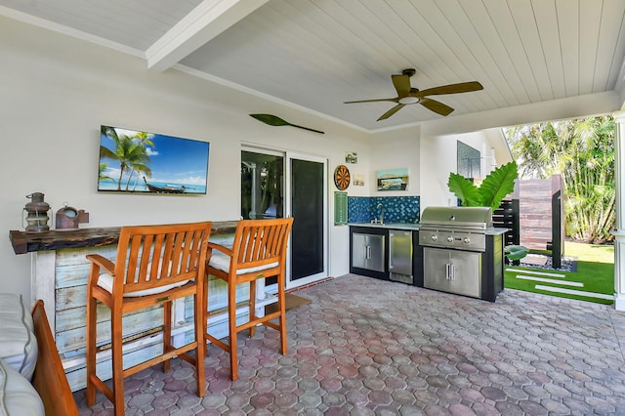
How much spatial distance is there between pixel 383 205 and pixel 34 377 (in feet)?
16.5

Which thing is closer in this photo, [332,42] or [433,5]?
[433,5]

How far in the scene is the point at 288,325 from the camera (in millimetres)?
3021

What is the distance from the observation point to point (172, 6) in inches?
82.3

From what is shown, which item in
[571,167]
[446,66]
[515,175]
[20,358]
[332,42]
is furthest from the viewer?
[571,167]

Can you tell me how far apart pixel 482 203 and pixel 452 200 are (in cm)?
116

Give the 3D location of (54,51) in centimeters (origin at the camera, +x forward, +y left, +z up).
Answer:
(234, 197, 120)

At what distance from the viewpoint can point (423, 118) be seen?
15.9ft

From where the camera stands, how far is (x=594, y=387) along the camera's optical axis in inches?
79.7

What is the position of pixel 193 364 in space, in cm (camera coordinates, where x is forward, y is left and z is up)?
(200, 78, -102)

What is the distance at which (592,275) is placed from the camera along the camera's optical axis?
4.97 m

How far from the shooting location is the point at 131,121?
2709mm

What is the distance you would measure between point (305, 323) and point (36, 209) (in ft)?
7.72

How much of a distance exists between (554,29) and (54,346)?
147 inches

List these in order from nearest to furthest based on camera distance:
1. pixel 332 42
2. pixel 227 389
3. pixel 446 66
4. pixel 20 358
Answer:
pixel 20 358, pixel 227 389, pixel 332 42, pixel 446 66

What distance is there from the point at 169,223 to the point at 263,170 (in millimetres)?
1435

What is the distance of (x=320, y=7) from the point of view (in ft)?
7.03

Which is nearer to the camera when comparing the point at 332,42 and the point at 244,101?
the point at 332,42

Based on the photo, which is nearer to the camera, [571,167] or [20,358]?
[20,358]

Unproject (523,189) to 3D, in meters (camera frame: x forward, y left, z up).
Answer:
(6.79, -4.69, 0.40)

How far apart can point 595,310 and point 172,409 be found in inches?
172

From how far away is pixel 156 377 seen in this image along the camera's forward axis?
6.99 feet

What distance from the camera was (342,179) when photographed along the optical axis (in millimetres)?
5070
